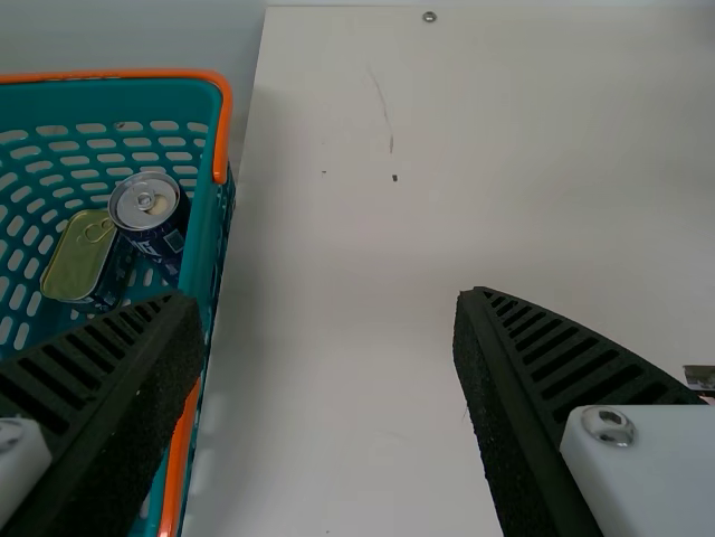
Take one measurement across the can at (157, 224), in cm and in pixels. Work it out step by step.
Actual span ≈ 5.4 cm
Edge pixels: (135, 246), (187, 198)
Span in pixels = √((187 − 135)² + (246 − 198)²) = 71 px
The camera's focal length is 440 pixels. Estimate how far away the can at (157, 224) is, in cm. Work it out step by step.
Distance = focal length × actual span / span in pixels = 440 × 5.4 / 71 = 33.5 cm
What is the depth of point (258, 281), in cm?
31.7
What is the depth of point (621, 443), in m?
0.062
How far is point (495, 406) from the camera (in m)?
0.086
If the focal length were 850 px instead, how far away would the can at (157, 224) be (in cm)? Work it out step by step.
Distance = focal length × actual span / span in pixels = 850 × 5.4 / 71 = 64.6 cm
